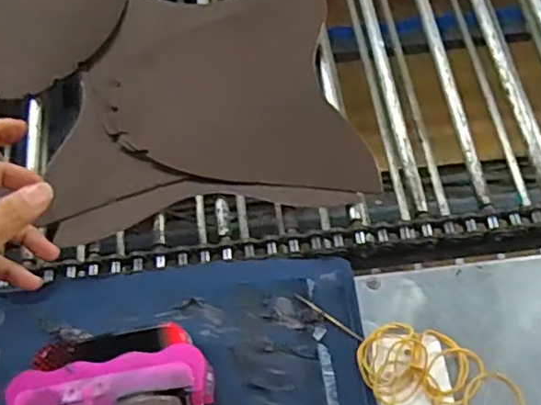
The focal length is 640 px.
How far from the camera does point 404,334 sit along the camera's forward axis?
0.475 metres

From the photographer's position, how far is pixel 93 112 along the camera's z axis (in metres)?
0.608

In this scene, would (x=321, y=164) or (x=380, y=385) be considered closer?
(x=380, y=385)

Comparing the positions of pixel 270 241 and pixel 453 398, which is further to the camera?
pixel 270 241

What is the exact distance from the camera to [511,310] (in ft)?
1.609

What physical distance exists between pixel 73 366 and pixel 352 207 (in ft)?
0.981

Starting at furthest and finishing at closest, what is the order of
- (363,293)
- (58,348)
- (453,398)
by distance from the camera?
(363,293)
(453,398)
(58,348)

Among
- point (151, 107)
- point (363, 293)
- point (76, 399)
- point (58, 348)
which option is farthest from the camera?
point (151, 107)

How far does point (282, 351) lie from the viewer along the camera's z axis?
18.46 inches

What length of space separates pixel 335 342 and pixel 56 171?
11.69 inches

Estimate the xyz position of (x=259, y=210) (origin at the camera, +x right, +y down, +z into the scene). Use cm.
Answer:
(-1.0, 0.8, 56.2)

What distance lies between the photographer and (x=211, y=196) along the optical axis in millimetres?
568

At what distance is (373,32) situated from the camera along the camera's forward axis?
66.7 centimetres

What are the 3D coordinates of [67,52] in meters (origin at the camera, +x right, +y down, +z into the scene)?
(-0.214, -0.156, 0.683)

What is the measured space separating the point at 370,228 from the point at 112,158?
0.794 ft

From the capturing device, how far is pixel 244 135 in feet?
1.975

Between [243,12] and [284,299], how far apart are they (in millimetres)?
316

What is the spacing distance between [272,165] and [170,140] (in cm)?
9.8

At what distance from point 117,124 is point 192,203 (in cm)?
10.9

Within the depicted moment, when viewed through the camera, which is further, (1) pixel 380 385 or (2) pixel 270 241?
(2) pixel 270 241

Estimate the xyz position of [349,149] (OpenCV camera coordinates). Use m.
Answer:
(0.070, -0.047, 0.587)

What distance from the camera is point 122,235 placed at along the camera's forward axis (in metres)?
0.548

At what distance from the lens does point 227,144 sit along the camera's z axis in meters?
0.600
